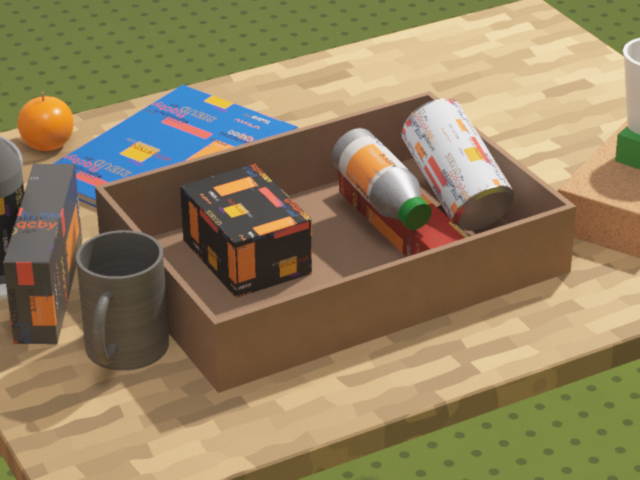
- depth reading for the box near (246, 230): 1.72m
- the box near (246, 230) / the can near (457, 164) distance: 0.22m
- the spot at (578, 158)-the mug near (123, 302) closer to camera: the mug near (123, 302)
- nearest pick (the bottle near (381, 178), the spot at (229, 68)): the bottle near (381, 178)
- range the bottle near (381, 178) to the spot at (229, 68): 2.05m
- depth reading for the spot at (306, 136): 1.87m
- the can near (457, 164) camera distance: 1.77m
- the spot at (366, 326) distance from lens: 1.68m
